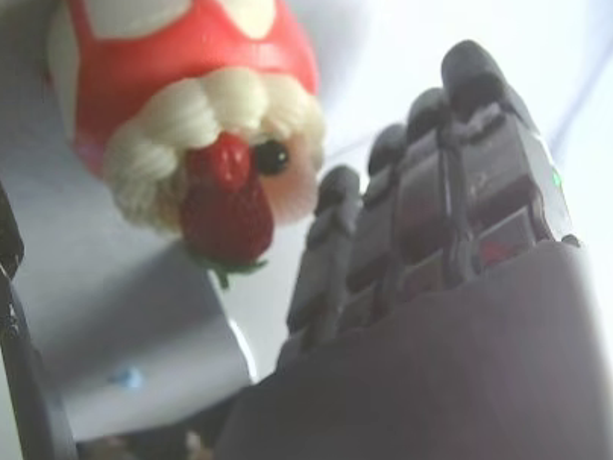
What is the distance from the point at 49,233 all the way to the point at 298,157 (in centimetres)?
12.8

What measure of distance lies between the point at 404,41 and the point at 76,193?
0.450 ft

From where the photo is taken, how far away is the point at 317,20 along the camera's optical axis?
0.540ft

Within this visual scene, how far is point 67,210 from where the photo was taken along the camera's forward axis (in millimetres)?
197

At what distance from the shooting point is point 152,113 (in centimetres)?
11.1

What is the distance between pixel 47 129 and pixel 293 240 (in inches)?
4.57

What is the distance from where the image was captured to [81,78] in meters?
0.11

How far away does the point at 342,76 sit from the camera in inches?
7.72

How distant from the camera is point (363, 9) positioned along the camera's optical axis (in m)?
0.17

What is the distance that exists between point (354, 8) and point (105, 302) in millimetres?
212

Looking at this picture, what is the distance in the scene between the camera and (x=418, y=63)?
211 millimetres

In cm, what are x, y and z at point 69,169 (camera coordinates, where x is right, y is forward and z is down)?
(-8.1, 17.7, -2.1)

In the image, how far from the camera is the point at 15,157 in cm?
16.1

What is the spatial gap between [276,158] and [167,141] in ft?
0.09

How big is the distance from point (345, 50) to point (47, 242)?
14.2 cm

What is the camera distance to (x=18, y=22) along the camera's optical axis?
12.3 cm

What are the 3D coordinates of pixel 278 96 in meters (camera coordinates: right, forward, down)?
(-0.006, 0.118, -0.031)

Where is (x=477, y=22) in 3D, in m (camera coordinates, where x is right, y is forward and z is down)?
(0.070, 0.204, -0.086)
